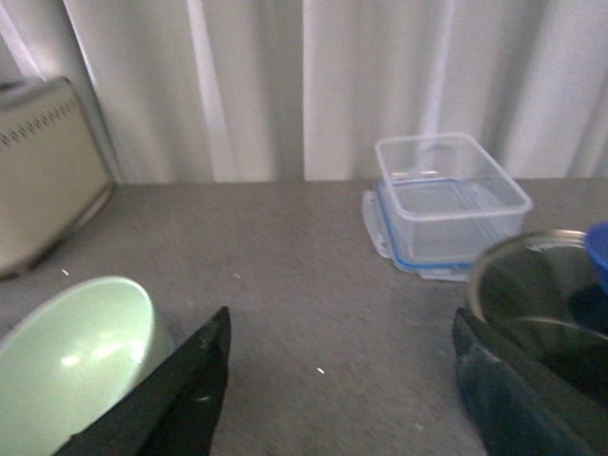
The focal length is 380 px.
the green bowl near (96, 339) left/right from fingers	Left by 17.8 cm.
tool tip to the green bowl along axis	14.5 cm.
the green bowl up/down from approach axis (gripper frame)	Down by 15.9 cm.
